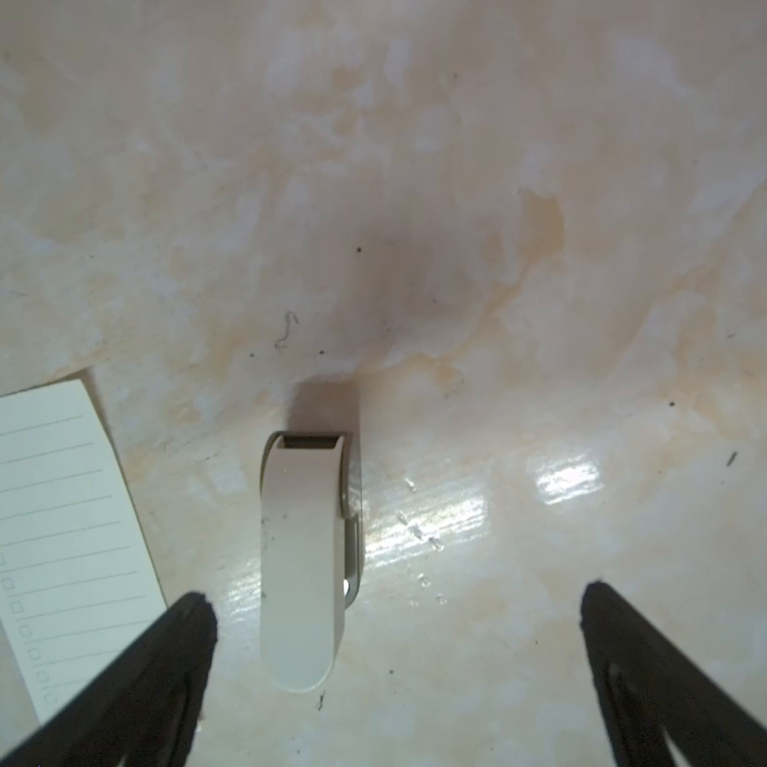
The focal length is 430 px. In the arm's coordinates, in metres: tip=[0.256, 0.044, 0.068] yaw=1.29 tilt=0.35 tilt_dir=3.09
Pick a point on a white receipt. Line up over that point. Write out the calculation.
White receipt: at (22, 449)
Spot straight below the gripper: (415, 498)
Gap right in the image ≈ -0.149 m
Gap up in the image ≈ 0.014 m
Image right, in the arm's axes = (cos(yaw), sin(yaw)) = (cos(1.29), sin(1.29)) = (0.277, 0.961)
Image up, in the arm's axes = (-sin(yaw), cos(yaw)) = (-0.961, 0.277)
Move = gap right · image right + gap up · image up = -0.149 · (0.277, 0.961) + 0.014 · (-0.961, 0.277) = (-0.055, -0.139) m
New position = tip + move = (0.256, 0.044) + (-0.055, -0.139) = (0.201, -0.095) m
Distance to move = √((-0.055)² + (-0.139)²) = 0.149 m
Lined up before the move (within 0.02 m)? 0.149 ≥ 0.02, so no
